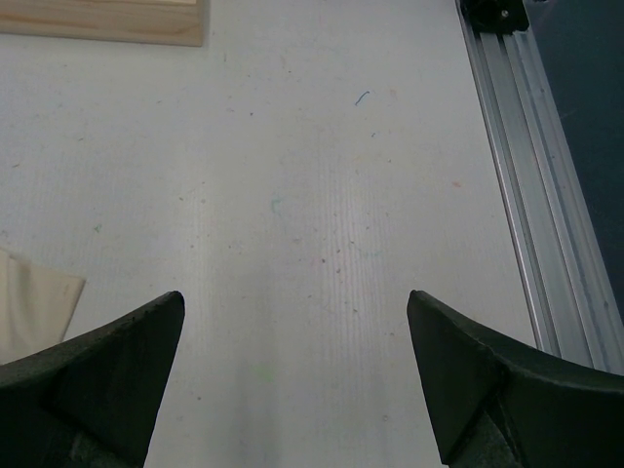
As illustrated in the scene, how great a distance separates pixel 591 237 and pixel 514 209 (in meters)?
0.08

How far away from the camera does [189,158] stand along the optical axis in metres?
0.34

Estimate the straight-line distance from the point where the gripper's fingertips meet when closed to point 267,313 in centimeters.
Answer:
16.7

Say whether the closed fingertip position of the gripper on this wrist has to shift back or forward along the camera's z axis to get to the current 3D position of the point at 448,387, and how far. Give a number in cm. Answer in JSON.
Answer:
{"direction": "back", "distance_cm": 4.1}

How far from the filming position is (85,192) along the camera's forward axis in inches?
12.38

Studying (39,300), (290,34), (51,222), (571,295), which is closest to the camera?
(39,300)

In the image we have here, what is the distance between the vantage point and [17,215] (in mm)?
300

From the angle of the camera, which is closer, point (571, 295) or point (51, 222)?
point (51, 222)

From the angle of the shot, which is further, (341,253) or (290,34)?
(290,34)

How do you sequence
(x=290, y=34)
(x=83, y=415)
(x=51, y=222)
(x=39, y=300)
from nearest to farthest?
(x=83, y=415) → (x=39, y=300) → (x=51, y=222) → (x=290, y=34)

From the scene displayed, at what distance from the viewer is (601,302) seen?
13.98 inches

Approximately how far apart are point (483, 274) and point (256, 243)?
20.9 cm

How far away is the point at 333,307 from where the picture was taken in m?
0.32

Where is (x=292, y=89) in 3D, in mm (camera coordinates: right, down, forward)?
(-27, -149, 381)

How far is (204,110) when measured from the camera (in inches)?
14.06

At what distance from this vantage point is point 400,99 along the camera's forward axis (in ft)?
1.31

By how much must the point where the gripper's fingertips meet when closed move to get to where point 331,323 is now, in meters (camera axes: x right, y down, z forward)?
(0.019, 0.046, 0.165)

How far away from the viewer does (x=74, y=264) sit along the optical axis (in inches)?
11.61

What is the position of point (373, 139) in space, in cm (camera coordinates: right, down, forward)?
(5.5, -9.7, 37.8)

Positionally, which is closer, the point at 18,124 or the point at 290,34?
the point at 18,124

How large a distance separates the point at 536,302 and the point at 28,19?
0.53 metres

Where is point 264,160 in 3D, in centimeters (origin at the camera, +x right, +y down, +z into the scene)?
(-4.9, -7.1, 35.1)

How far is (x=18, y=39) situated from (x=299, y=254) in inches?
13.01

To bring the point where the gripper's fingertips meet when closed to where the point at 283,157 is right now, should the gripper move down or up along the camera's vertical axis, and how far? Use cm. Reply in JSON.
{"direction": "up", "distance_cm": 9.9}

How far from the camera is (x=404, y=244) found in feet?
1.14

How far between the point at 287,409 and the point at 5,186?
11.36 inches

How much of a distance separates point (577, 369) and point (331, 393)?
24.0cm
